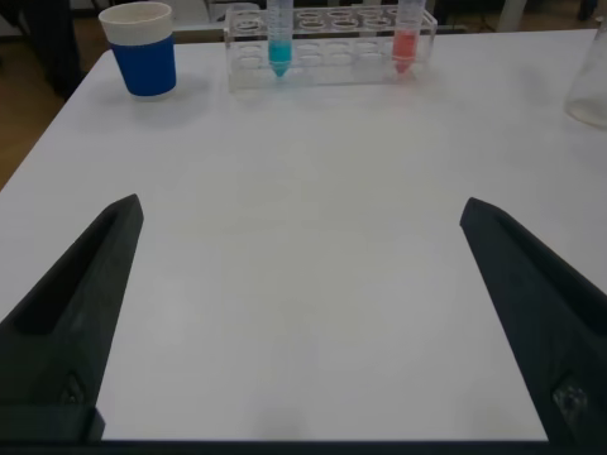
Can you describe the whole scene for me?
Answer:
Two dark gripper jaws reach in from the sides over a mostly empty white tabletop. Near the far edge are a white and blue cup and a clear rack holding a tube of blue liquid and a tube of red liquid. Part of a clear container shows at the right edge.
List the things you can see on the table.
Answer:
Cup, clear rack, two tubes with coloured liquid, clear container
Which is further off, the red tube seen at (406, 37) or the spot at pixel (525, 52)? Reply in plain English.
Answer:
The spot at pixel (525, 52), it's more distant.
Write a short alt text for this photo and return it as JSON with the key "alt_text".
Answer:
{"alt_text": "A gripper's dark jaws over a white table, with a paper cup and a clear tube rack near the far edge"}
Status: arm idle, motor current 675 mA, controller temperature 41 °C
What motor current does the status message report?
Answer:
The motor current is reported as 675 mA.
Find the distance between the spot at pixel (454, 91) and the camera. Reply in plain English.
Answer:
That's 0.500 meters.
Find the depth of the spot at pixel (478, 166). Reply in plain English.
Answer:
Looks like 0.389 meters.
